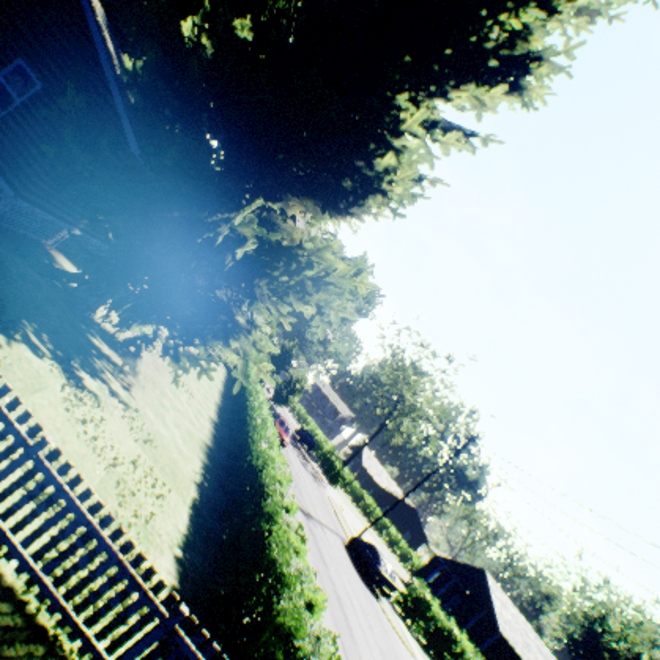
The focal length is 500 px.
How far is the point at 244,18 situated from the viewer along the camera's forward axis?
25450 mm

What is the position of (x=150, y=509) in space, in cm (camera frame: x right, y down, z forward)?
(-372, 362, 1019)

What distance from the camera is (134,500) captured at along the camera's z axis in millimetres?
9804

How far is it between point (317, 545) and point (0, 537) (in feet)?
68.5

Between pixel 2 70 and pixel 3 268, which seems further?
pixel 2 70

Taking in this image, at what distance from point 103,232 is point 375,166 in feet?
40.8

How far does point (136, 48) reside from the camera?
80.2 ft

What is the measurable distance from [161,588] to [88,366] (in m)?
8.18

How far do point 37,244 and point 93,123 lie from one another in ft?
19.6

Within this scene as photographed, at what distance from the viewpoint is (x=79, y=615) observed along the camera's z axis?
5.70 m

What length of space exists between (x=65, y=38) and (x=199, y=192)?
6752 mm

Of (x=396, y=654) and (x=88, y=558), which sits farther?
(x=396, y=654)

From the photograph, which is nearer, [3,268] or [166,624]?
[166,624]

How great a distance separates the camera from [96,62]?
13046 millimetres

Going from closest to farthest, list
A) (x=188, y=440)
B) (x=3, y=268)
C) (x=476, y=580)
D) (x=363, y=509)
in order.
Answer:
(x=3, y=268), (x=188, y=440), (x=476, y=580), (x=363, y=509)

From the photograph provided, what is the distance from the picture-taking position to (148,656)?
5.86 meters

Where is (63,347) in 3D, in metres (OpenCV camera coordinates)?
(-6.60, 0.40, 11.75)

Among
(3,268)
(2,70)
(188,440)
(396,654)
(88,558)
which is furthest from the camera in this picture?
(396,654)

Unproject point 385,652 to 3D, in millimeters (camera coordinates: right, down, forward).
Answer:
(2008, 12916, 21818)

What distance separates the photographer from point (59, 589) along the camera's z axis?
606cm

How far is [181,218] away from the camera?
40.9 ft

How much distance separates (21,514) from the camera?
638 cm

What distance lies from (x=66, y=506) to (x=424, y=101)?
534 inches
